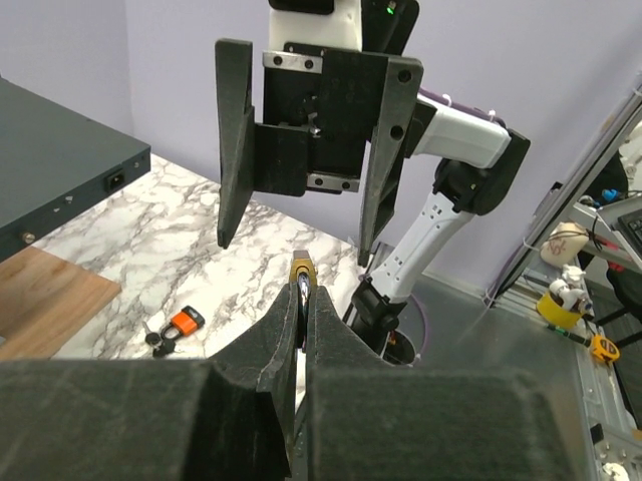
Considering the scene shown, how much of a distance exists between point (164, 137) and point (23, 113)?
0.565m

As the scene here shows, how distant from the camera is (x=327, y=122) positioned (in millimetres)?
258

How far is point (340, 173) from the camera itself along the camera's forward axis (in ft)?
0.949

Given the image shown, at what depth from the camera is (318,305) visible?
0.388 feet

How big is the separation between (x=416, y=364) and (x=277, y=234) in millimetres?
432

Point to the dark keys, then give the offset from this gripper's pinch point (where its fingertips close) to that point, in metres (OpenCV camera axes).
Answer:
[156, 340], offset (-0.277, 0.143, 0.515)

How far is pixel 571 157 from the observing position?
29.29 inches

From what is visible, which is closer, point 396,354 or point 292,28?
point 292,28

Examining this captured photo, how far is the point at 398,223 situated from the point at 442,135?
0.541 meters

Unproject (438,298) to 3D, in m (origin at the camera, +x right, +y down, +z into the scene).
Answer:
(0.270, 0.124, 0.921)

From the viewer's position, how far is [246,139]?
0.775 feet

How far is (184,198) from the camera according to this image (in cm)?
96.5

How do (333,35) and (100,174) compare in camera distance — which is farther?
(100,174)

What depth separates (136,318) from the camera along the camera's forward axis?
27.20 inches

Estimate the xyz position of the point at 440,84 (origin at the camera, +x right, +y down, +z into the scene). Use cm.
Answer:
(22.5, -30.9, 75.2)

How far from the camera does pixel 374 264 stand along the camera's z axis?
3.131 ft

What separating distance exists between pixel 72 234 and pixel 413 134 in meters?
0.735

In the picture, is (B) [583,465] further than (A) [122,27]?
No
